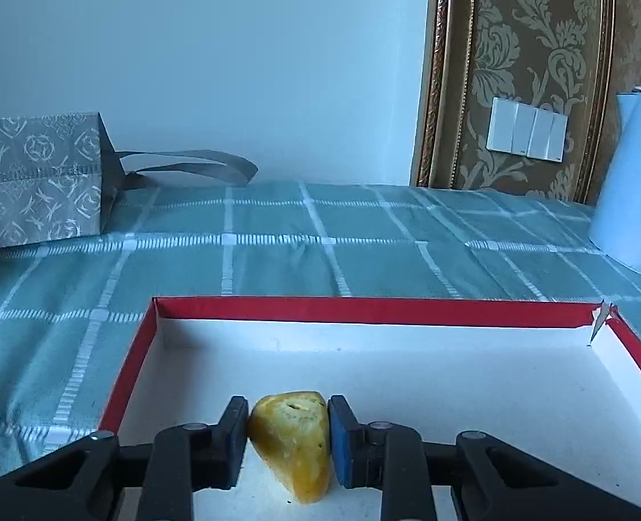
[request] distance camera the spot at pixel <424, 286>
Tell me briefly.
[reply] Looks like 340 millimeters.
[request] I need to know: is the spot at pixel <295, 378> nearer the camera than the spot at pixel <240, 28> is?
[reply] yes
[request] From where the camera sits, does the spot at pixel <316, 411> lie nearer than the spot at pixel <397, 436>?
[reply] no
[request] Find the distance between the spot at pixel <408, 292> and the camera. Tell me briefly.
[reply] Looks like 328 millimeters.
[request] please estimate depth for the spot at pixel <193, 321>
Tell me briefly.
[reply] Around 239 millimeters.
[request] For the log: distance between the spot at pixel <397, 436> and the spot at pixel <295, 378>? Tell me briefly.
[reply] Estimated: 141 millimeters.
